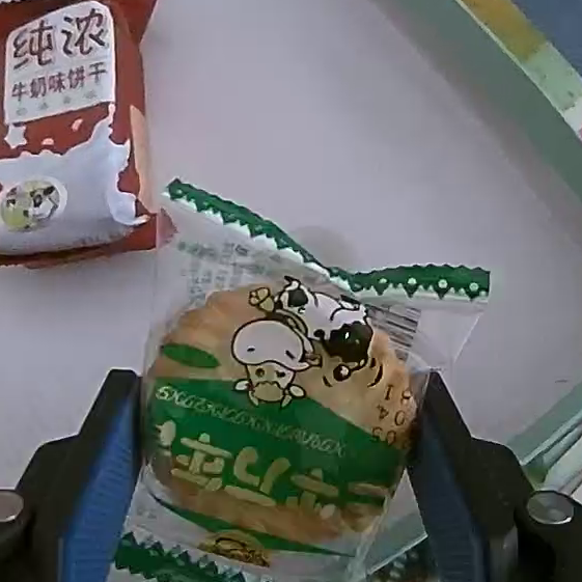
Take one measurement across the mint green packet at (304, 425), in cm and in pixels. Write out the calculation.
Real span ≈ 4.6 cm
Edges: (144, 378), (406, 455)
Span in pixels = √((406 − 144)² + (455 − 378)²) = 273 px
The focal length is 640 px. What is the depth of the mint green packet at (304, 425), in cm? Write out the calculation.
Distance = focal length × real span ÷ span in pixels = 640 × 4.6 ÷ 273 = 10.8 cm
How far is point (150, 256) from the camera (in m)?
0.170
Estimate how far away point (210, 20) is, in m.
0.183
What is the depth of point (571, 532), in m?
0.068
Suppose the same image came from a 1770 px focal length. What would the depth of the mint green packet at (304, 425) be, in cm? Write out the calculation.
Distance = focal length × real span ÷ span in pixels = 1770 × 4.6 ÷ 273 = 29.8 cm
